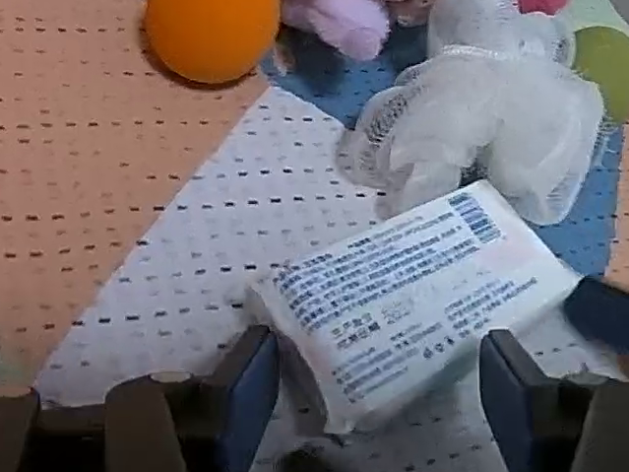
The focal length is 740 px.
With y measured downward from the top of the image, whose center has the higher y number, the white wet-wipe pack or the orange egg-shaped sponge?
1: the orange egg-shaped sponge
2: the white wet-wipe pack
Answer:
2: the white wet-wipe pack
Which has less clearance from the photo's bottom edge, the orange egg-shaped sponge or the white wet-wipe pack?
1: the white wet-wipe pack
2: the orange egg-shaped sponge
Answer:
1: the white wet-wipe pack
One statement says the orange egg-shaped sponge is right of the image centre; another says it is left. Which should be accepted, the first or the second?
1: the first
2: the second
Answer:
2: the second
If a tracker's offset is estimated x minus true x (rightward positive), and it put the estimate on the white wet-wipe pack when the truth was the orange egg-shaped sponge, is the offset positive or negative?
1: negative
2: positive
Answer:
2: positive
